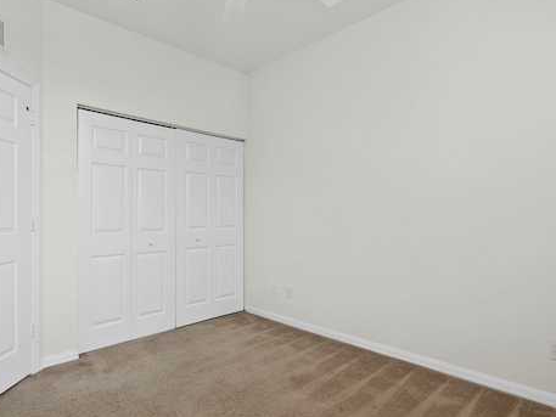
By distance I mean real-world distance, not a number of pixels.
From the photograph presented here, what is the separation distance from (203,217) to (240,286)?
3.31 ft

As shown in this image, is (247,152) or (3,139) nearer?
(3,139)

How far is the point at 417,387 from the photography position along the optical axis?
240cm

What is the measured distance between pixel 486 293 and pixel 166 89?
10.7 ft

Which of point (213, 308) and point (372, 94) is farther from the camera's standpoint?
point (213, 308)

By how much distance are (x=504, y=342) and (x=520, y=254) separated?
23.8 inches

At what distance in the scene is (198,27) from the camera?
3161mm

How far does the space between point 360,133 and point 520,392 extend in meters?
2.23

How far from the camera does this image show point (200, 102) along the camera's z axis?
3.71 metres

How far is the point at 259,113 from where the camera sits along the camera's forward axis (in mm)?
4064

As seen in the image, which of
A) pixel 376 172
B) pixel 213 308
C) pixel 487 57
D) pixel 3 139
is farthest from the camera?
pixel 213 308

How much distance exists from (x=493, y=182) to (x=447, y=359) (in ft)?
4.38

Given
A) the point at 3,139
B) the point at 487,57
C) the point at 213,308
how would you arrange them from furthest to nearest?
the point at 213,308, the point at 487,57, the point at 3,139

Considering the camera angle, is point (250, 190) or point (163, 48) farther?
point (250, 190)

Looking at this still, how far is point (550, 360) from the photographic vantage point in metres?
2.24

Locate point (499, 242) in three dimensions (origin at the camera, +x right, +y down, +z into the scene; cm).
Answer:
(149, 24, 244)

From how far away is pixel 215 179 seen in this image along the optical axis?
3.92 m

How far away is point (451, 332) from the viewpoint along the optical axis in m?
2.62

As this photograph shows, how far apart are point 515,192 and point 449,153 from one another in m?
0.50

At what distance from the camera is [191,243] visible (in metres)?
3.66

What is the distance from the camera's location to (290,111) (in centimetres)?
374

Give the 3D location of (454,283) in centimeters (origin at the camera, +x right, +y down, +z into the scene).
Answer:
(130, 56, 262)

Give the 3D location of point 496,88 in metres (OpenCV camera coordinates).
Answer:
(1.47, -0.81, 2.47)
